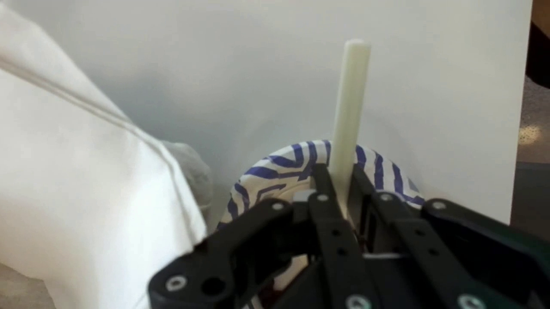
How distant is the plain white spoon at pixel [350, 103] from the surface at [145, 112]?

It comes to 13.5 cm.

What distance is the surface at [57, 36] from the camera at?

About 19.3 cm from the camera.

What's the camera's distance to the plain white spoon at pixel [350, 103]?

Its depth is about 13.4 cm.

